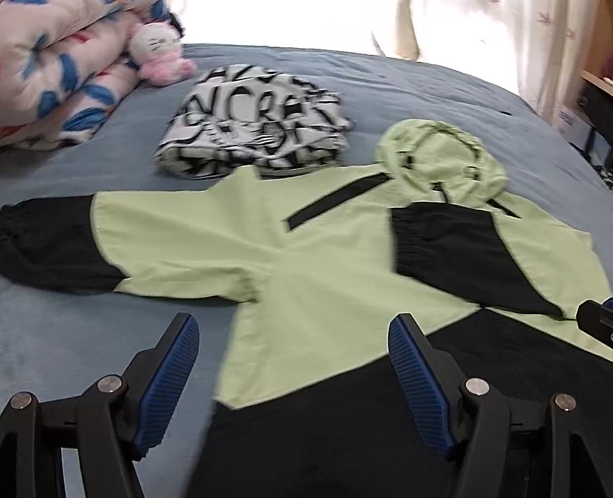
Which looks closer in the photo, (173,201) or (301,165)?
(173,201)

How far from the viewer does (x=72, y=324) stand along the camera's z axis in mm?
278

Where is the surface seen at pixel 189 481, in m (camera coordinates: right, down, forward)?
(-0.084, 0.175, 0.192)

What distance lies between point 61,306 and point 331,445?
0.309 m

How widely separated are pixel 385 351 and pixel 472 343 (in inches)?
4.08

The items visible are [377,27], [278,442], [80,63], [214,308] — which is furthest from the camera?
[377,27]

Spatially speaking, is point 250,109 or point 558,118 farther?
point 558,118

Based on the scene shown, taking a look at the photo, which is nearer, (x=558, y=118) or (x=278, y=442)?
(x=278, y=442)

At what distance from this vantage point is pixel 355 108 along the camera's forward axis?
2.321 ft

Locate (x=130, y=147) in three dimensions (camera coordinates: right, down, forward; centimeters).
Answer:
(-33.2, -19.0, 54.3)

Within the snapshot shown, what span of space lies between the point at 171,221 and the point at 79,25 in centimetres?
51.8

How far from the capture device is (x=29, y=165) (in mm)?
483

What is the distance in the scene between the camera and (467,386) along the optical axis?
0.241 ft

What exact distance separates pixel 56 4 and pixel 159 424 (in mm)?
693

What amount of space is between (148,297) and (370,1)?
4.183ft

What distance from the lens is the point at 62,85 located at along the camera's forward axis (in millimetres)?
447

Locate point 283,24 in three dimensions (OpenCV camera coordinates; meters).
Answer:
(-0.080, -0.880, 1.084)

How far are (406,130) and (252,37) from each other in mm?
883

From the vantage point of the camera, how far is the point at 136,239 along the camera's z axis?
0.370 metres

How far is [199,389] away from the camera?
0.851 feet

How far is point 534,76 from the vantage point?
1.042 m

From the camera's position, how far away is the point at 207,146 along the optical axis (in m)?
0.472

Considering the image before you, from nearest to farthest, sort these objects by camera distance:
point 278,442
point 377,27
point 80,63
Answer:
point 278,442 < point 80,63 < point 377,27
